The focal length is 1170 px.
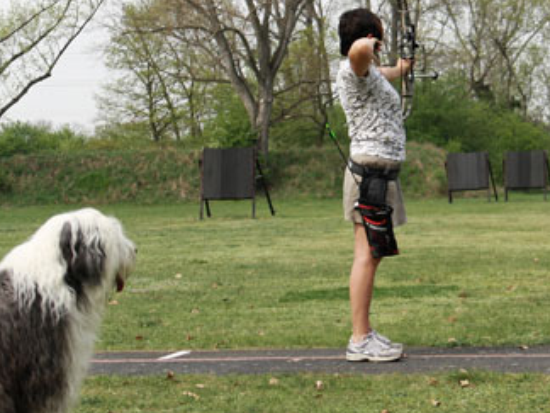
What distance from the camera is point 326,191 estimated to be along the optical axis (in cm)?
4315

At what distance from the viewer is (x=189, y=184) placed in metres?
43.1

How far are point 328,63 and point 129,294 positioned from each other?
4406 centimetres

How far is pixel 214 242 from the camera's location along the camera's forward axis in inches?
819

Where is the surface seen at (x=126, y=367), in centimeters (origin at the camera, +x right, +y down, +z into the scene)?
(-100, 108, 789)

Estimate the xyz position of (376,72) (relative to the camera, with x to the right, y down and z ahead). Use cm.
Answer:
(66, -88, 759)

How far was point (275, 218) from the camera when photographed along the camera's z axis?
28.9 meters

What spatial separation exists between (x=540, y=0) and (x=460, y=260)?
4852 centimetres

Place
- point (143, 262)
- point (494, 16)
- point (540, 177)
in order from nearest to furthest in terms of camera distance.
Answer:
point (143, 262) → point (540, 177) → point (494, 16)

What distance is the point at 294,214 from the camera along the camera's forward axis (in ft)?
100

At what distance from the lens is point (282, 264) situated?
52.4ft

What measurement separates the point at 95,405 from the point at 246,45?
42167 mm

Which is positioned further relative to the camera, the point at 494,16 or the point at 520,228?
the point at 494,16

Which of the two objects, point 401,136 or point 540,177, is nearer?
point 401,136

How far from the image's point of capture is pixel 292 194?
142 ft

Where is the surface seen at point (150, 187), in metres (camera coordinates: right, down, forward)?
(-4.64, -0.70, 43.54)

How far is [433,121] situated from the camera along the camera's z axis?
5031 centimetres

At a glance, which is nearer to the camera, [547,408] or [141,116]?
[547,408]

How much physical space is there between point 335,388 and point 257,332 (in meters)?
2.70

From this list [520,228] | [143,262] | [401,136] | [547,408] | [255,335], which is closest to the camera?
[547,408]

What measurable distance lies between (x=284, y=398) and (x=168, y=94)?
5941 cm

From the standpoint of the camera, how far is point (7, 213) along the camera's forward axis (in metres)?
37.3

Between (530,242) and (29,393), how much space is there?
14.9m
